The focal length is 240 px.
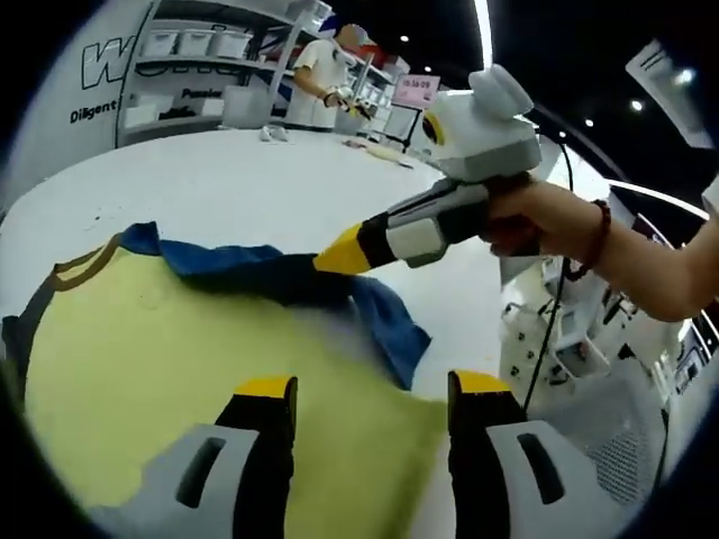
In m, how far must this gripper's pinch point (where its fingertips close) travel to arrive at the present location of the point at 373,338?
0.101

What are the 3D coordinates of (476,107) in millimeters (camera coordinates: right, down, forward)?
(66, -96, 105)

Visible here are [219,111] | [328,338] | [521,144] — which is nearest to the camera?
[521,144]

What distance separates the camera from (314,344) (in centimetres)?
19.8

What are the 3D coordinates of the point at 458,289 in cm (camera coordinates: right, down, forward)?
(15.1, 3.2, 36.2)

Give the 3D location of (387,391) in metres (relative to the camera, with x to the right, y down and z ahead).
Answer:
(0.018, 0.101, 0.179)

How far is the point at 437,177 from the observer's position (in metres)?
1.290

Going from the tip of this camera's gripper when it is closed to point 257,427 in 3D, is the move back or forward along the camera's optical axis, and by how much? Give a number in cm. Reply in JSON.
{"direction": "back", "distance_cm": 6.8}

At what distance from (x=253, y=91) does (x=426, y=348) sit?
2383 mm

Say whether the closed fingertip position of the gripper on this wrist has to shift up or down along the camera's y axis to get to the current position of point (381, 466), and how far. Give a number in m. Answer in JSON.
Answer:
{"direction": "down", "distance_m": 0.091}

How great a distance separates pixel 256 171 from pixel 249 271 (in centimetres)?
39.2

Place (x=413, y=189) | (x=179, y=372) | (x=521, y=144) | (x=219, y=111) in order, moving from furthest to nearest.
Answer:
(x=219, y=111) > (x=413, y=189) > (x=179, y=372) > (x=521, y=144)

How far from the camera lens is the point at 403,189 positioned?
0.746 m

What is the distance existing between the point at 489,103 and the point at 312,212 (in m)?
0.341

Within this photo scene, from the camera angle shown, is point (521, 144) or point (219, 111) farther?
point (219, 111)

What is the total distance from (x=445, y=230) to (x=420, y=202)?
4.5cm

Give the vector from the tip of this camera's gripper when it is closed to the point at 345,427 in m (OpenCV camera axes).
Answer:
(-0.012, 0.065, 0.022)

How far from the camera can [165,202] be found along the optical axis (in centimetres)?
27.8

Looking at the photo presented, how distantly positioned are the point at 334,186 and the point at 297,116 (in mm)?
1041

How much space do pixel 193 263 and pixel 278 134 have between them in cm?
85.1

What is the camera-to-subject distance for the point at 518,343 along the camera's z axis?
1.501m

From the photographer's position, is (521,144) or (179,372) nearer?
(521,144)

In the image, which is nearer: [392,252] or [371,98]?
[392,252]

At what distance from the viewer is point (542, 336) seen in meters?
1.671

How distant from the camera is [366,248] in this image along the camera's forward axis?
0.152 meters

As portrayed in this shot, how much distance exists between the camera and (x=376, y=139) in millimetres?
1853

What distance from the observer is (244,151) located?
0.598m
